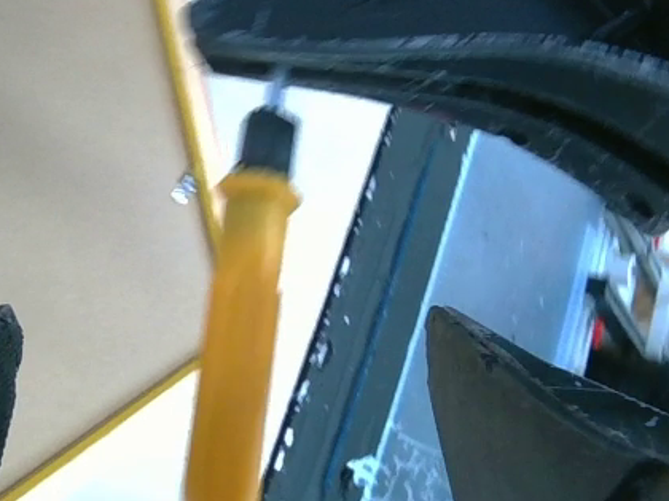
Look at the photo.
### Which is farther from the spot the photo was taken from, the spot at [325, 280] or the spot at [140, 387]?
Probably the spot at [325, 280].

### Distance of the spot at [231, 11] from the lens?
I'd say 15.7 cm.

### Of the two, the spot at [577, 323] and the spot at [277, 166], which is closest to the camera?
The spot at [277, 166].

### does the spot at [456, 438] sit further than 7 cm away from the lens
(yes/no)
Yes

